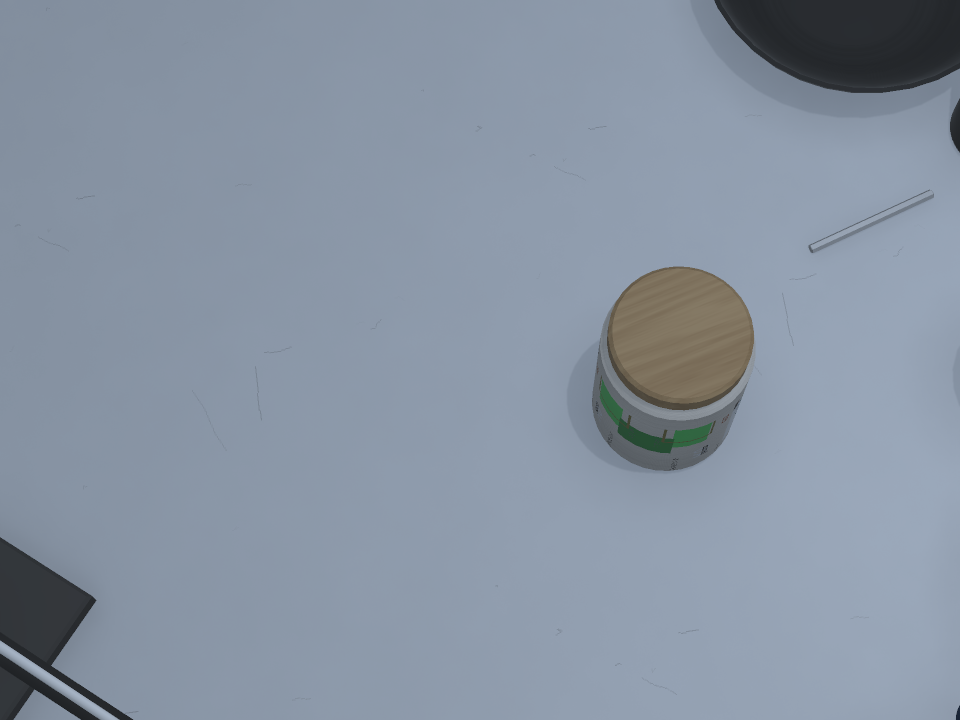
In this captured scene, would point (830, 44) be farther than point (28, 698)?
Yes

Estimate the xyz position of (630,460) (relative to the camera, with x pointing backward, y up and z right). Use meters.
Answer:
(-1.033, -0.055, 0.082)

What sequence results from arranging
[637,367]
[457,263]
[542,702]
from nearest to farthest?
[637,367], [542,702], [457,263]

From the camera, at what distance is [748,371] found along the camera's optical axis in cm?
95.3

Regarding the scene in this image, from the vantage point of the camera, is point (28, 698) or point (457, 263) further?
point (457, 263)

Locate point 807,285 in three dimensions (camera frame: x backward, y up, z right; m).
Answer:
(-1.075, 0.042, 0.186)

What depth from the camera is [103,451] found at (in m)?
1.05

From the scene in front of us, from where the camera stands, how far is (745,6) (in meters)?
1.11

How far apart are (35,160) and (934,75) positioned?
0.52 meters

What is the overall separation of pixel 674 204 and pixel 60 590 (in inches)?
15.98

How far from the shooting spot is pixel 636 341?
939mm

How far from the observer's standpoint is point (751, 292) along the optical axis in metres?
1.07

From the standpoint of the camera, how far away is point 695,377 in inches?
36.73

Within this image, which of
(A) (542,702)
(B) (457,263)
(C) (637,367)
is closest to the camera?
(C) (637,367)

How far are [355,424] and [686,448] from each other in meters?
0.19

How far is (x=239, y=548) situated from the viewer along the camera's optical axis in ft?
3.38

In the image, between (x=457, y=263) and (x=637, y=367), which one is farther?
(x=457, y=263)

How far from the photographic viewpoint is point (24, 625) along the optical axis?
3.286 feet

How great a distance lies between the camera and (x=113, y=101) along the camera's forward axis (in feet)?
3.67

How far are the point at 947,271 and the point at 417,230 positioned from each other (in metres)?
0.30

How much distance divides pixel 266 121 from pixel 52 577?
0.966ft

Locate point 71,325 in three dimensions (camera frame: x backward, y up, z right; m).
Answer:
(-1.073, 0.020, -0.231)
